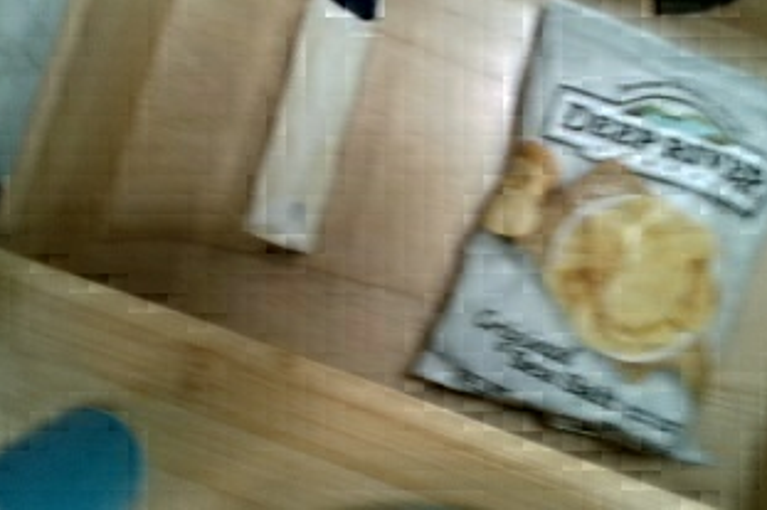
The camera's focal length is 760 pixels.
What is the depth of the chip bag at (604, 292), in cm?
34.0
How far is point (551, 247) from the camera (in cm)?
33.0
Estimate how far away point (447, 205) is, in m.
0.37
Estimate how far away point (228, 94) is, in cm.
37.1
